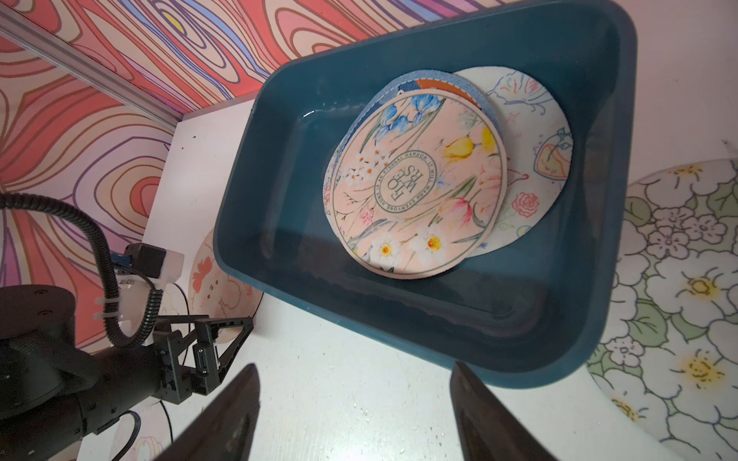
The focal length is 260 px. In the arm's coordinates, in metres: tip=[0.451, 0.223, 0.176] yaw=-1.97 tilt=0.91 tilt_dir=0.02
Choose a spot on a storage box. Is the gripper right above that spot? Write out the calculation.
Storage box: at (279, 223)
Going straight down, the gripper lands at: (422, 356)
Error right in the picture ≈ -0.202 m
Error up in the picture ≈ 0.141 m
Picture right, in the arm's axes = (cos(yaw), sin(yaw)) = (cos(-1.97), sin(-1.97)) = (-0.389, -0.921)
Picture up, in the arm's axes = (-sin(yaw), cos(yaw)) = (0.921, -0.389)
Move = error right × picture right + error up × picture up = -0.202 × (-0.389, -0.921) + 0.141 × (0.921, -0.389) = (0.208, 0.131) m
Target = tip + move = (0.451, 0.223) + (0.208, 0.131) = (0.659, 0.354) m
Distance to move = √(0.208² + 0.131²) = 0.246 m
Lined up (within 0.02 m)? 0.246 ≥ 0.02, so no
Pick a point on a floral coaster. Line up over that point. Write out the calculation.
Floral coaster: at (415, 183)
Going straight down, the gripper lands at: (422, 356)
Error right in the picture ≈ -0.005 m
Error up in the picture ≈ 0.139 m
Picture right, in the arm's axes = (cos(yaw), sin(yaw)) = (cos(-1.97), sin(-1.97)) = (-0.389, -0.921)
Picture up, in the arm's axes = (-sin(yaw), cos(yaw)) = (0.921, -0.389)
Move = error right × picture right + error up × picture up = -0.005 × (-0.389, -0.921) + 0.139 × (0.921, -0.389) = (0.130, -0.049) m
Target = tip + move = (0.451, 0.223) + (0.130, -0.049) = (0.581, 0.174) m
Distance to move = √(0.130² + (-0.049)²) = 0.139 m
Lined up before moving (within 0.02 m)? 0.139 ≥ 0.02, so no
